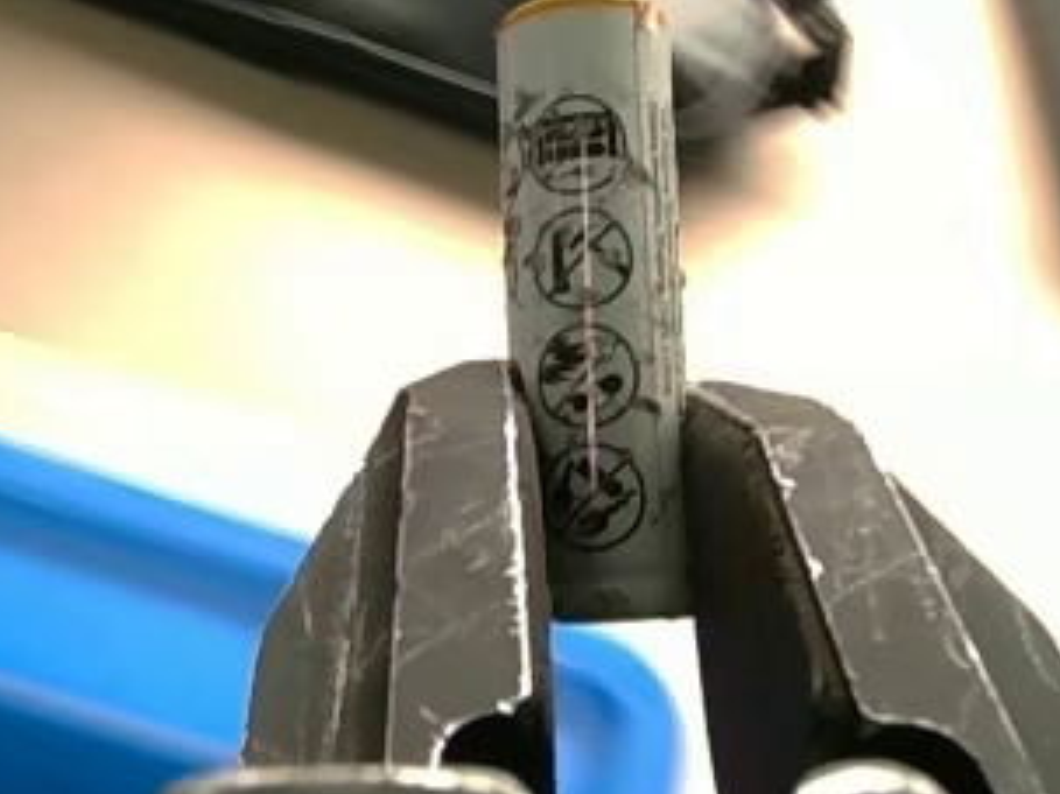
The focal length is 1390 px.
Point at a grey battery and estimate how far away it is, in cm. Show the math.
Pixel: (585, 299)
Edges: (510, 312), (681, 305)
Size in the image = sqrt((681 - 510)**2 + (312 - 305)**2) = 171 px
Actual size ~ 1.2 cm
Depth = focal length * actual size / size in the image = 1390 * 1.2 / 171 = 9.8 cm
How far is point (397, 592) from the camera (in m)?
0.068
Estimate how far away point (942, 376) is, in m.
0.339
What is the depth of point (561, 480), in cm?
9.6
